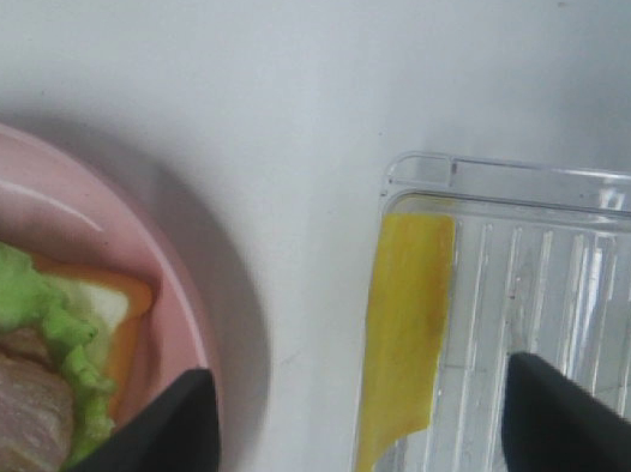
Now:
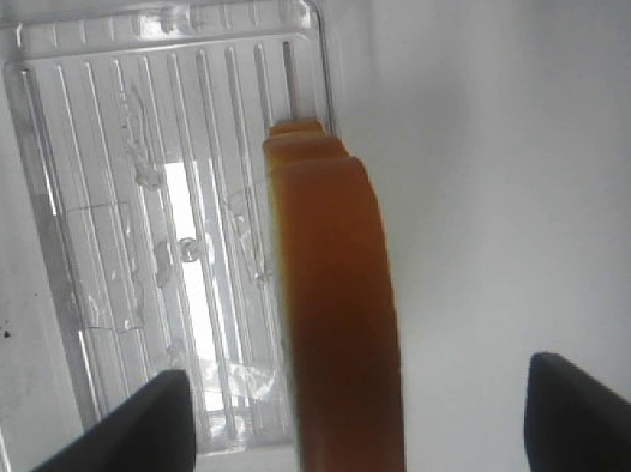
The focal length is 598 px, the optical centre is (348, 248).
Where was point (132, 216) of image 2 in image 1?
[485, 386]
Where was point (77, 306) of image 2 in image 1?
[395, 464]
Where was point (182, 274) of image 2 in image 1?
hidden
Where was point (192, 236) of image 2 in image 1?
hidden
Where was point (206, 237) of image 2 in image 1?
hidden
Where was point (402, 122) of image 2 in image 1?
out of view
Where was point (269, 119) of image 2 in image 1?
out of view
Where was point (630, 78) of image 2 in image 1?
out of view
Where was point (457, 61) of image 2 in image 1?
out of view
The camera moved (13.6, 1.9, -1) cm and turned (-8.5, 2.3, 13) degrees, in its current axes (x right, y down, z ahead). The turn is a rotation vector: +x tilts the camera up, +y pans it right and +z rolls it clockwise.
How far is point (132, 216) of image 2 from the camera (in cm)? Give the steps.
Match in image 1: (485, 386)
Lens distortion: small
With the camera's turn undone = (485, 386) rotated by (8.5, -2.3, -13) degrees = (475, 264)
Disparity in x = 475 - 132 = 343 px
Pixels from centre = 475 - 348 = 127 px
Depth = (focal length * move right - pixels from centre * move ahead) / disparity = (598 * 13.6 - 127 * (-1)) / 343 = (8132.8 - (-127)) / 343 = 8259.8 / 343 = 24.1 cm
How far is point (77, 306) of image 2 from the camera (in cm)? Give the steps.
Match in image 1: (395, 464)
Lens distortion: small
With the camera's turn undone = (395, 464) rotated by (8.5, -2.3, -13) degrees = (405, 356)
Disparity in x = 405 - 77 = 328 px
Pixels from centre = 405 - 348 = 57 px
Depth = (focal length * move right - pixels from centre * move ahead) / disparity = (598 * 13.6 - 57 * (-1)) / 328 = (8132.8 - (-57)) / 328 = 8189.8 / 328 = 25.0 cm
